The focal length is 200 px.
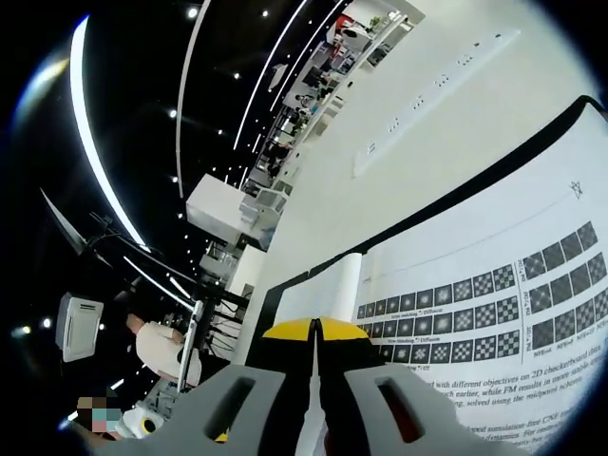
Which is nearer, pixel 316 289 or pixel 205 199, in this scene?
pixel 316 289

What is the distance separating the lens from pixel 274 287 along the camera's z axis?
33.1 cm

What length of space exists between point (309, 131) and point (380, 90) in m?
2.261

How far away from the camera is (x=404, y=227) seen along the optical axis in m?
0.116

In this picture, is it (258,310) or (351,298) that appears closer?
(351,298)

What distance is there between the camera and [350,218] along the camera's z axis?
193 mm

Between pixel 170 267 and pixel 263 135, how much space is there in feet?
17.744

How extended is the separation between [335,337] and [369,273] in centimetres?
4.2

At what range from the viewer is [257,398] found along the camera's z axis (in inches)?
1.68

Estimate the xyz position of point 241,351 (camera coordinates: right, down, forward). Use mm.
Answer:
(-144, 244, 341)

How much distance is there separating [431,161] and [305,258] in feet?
0.617

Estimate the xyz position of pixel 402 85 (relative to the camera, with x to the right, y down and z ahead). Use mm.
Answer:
(133, -215, 215)

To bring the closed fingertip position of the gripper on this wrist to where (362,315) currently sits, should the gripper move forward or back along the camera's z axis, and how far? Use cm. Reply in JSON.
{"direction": "back", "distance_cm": 2.9}

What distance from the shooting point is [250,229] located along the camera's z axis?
4.235 metres

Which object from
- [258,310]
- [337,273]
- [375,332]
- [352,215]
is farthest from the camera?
[258,310]

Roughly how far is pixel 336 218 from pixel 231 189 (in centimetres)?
482.3

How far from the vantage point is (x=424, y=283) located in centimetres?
7.1

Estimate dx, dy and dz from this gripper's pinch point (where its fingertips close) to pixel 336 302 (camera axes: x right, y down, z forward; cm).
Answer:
(1.2, -1.5, 0.0)

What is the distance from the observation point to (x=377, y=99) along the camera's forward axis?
29.4cm

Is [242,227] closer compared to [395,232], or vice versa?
[395,232]

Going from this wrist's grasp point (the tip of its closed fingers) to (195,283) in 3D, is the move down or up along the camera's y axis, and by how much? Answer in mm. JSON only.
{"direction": "down", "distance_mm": 101}

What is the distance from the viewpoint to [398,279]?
0.279ft

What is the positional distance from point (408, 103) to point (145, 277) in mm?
636

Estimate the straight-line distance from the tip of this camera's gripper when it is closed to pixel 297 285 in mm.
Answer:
97

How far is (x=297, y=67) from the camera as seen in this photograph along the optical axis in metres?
4.371

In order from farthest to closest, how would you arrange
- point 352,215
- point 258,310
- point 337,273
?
point 258,310 > point 352,215 > point 337,273

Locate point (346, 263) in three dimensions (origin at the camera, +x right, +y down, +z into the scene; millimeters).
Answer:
(24, 22, 136)
